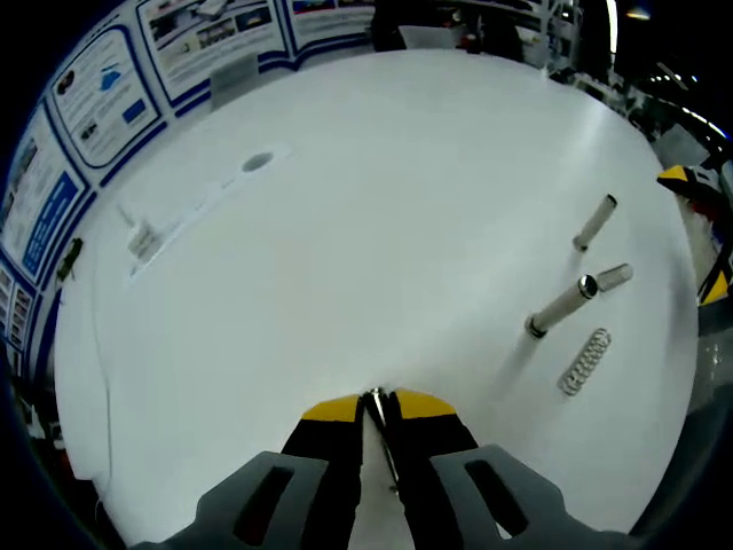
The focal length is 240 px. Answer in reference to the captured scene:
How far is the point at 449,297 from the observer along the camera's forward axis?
145 mm

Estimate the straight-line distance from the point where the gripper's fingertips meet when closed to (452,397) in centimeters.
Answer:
4.1

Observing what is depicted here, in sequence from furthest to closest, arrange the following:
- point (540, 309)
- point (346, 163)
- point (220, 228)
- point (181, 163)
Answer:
1. point (181, 163)
2. point (346, 163)
3. point (220, 228)
4. point (540, 309)

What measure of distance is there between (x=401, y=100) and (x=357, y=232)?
11.55 inches

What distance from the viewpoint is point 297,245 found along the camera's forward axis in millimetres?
176

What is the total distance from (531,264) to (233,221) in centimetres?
25.7

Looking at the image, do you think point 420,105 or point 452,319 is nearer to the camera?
point 452,319

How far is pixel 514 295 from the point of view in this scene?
14.0 cm

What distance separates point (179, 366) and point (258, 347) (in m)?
0.08

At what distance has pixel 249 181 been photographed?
0.23 m

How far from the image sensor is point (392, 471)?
9.8cm

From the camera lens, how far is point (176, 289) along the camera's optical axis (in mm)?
169

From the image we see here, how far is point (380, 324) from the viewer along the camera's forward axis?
14.1 cm

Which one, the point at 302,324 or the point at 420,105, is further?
the point at 420,105

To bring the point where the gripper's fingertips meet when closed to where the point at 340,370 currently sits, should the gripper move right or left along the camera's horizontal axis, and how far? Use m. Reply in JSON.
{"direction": "left", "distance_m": 0.021}

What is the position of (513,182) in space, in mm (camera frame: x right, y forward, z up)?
(137, 193, 95)

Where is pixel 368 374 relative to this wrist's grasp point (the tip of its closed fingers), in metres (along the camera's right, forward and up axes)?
(-0.006, 0.012, 0.007)

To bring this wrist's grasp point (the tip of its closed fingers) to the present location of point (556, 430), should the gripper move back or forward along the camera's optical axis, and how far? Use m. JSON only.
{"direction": "back", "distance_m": 0.021}

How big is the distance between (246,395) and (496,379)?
0.15m

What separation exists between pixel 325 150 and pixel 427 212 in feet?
0.48

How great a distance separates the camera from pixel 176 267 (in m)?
0.18

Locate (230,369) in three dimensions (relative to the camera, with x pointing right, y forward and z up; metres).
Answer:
(-0.093, 0.133, -0.058)

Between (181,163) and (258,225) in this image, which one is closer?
(258,225)

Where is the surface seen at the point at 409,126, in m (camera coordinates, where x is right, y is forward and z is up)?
(0.046, 0.256, 0.191)

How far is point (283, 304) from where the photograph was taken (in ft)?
0.50

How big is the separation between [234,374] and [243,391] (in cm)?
1.4

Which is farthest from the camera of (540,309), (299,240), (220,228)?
(220,228)
